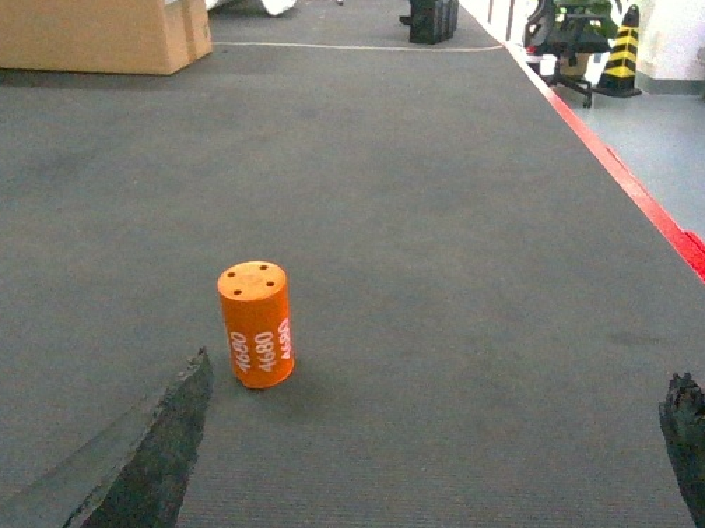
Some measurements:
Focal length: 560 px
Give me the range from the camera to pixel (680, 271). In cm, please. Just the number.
54.0
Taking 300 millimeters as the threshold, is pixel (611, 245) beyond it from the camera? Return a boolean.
true
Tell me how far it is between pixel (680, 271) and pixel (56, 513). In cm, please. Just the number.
59.2
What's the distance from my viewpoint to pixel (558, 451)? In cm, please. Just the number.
35.5
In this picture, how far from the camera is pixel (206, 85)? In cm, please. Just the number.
110.5
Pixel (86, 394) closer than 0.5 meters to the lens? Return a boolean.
true
